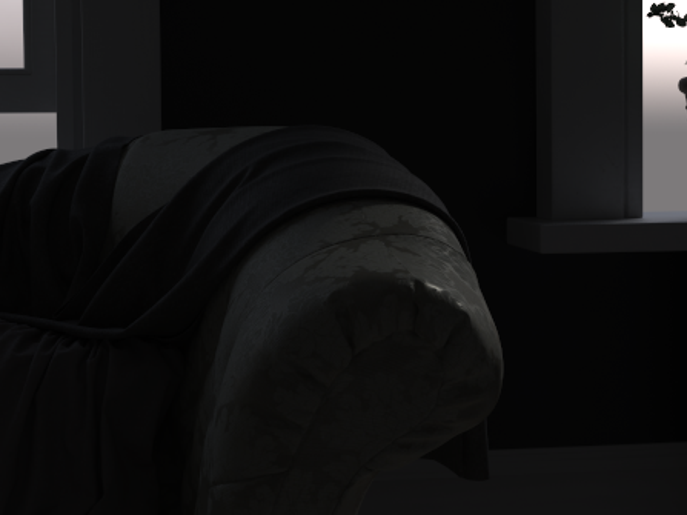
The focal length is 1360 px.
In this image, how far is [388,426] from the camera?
1.69 metres

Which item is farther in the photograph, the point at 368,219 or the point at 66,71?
the point at 66,71

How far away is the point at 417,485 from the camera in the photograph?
3.42 m

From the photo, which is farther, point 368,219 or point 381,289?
point 368,219

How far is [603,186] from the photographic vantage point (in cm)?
330

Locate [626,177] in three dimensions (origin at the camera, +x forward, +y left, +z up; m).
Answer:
(3.35, -0.70, 0.20)

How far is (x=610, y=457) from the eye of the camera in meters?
3.49

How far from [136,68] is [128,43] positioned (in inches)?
2.3

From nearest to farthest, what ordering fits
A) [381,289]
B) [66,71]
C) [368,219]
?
[381,289] → [368,219] → [66,71]

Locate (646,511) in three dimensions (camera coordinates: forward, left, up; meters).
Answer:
(3.51, -0.77, -0.64)

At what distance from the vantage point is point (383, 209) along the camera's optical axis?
6.49 feet

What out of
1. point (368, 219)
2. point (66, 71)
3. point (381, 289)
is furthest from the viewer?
point (66, 71)

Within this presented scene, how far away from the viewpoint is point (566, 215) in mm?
3295

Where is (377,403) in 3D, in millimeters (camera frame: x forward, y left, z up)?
(1685, -42, -179)

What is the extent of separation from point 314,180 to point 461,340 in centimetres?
51

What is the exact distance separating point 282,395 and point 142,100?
5.23 feet

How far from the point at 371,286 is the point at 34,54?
175cm

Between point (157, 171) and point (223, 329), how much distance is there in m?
0.52

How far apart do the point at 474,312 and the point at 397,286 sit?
112 mm

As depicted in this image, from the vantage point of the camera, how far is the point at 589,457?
11.4 ft

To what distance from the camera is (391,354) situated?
1.68m

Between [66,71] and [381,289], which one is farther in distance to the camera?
[66,71]

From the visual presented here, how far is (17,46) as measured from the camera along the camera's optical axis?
125 inches
